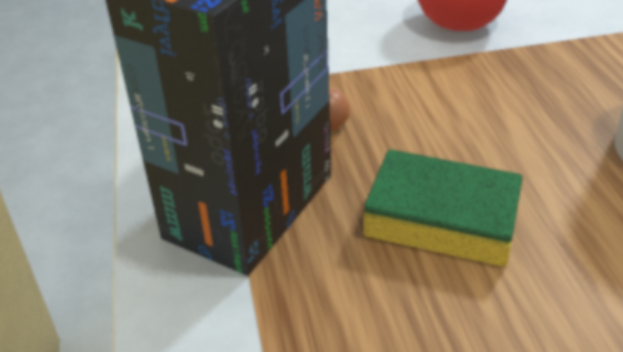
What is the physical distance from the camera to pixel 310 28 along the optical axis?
38.2 cm

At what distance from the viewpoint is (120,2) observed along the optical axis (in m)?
0.328

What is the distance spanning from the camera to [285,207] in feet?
1.396

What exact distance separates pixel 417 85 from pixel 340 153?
0.102 metres

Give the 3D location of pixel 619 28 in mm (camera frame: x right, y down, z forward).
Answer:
(273, -130, 606)

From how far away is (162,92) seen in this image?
1.154 feet

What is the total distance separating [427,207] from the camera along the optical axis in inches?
16.16

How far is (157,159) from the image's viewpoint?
0.388m

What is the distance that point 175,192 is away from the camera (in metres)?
0.398

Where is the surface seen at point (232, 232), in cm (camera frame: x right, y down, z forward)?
(-4.2, 3.0, 39.3)

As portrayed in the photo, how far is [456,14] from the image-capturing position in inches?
22.53

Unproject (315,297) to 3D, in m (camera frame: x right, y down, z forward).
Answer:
(0.002, 0.066, 0.399)

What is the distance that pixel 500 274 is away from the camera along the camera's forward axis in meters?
0.405
